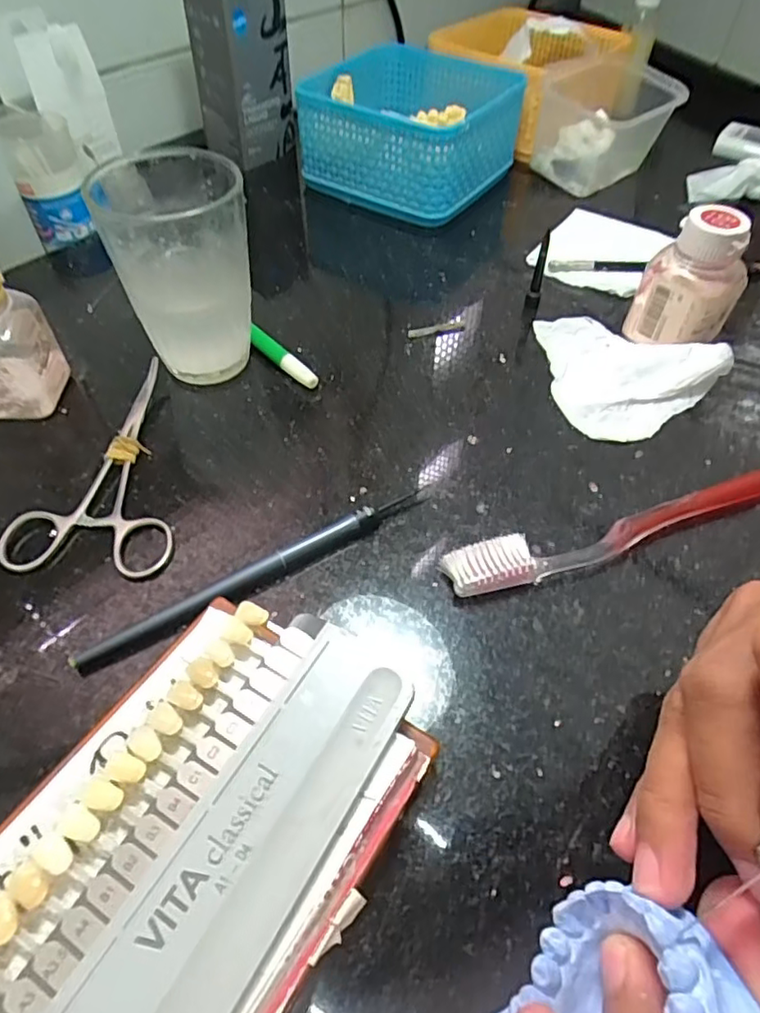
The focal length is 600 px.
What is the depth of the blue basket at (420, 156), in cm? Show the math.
Opposite edges: (298, 135), (517, 135)
Real size across the view ≈ 16.5 cm
Size in pixels = 517 − 298 = 219 px
Distance from the camera = focal length × real size ÷ size in pixels = 600 × 16.5 ÷ 219 = 45.2 cm
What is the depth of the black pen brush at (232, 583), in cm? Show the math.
Opposite edges: (75, 669), (422, 493)
Real size across the view ≈ 15.9 cm
Size in pixels = √((422 − 75)² + (669 − 493)²) = 389 px
Distance from the camera = focal length × real size ÷ size in pixels = 600 × 15.9 ÷ 389 = 24.5 cm
